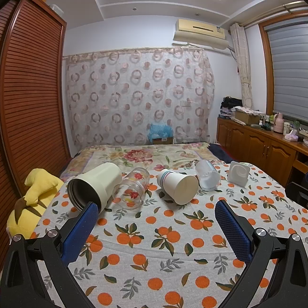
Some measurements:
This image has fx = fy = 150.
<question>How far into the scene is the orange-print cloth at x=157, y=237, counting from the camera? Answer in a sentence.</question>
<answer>Measured from the camera, the orange-print cloth at x=157, y=237 is 0.23 m away.</answer>
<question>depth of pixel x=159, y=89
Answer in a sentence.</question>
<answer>By my estimate, pixel x=159, y=89 is 2.05 m from the camera.</answer>
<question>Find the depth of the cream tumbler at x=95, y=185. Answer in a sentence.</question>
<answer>The estimated depth of the cream tumbler at x=95, y=185 from the camera is 0.26 m.</answer>
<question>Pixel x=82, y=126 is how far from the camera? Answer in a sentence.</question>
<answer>The z-distance from the camera to pixel x=82, y=126 is 2.09 m.</answer>
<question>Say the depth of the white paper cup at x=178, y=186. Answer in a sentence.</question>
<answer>The camera sees the white paper cup at x=178, y=186 at a depth of 0.29 m.</answer>
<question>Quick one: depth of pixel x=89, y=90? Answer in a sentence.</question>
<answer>In camera coordinates, pixel x=89, y=90 has a depth of 1.91 m.</answer>
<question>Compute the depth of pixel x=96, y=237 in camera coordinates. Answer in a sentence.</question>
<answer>The distance from the camera to pixel x=96, y=237 is 0.22 m.</answer>
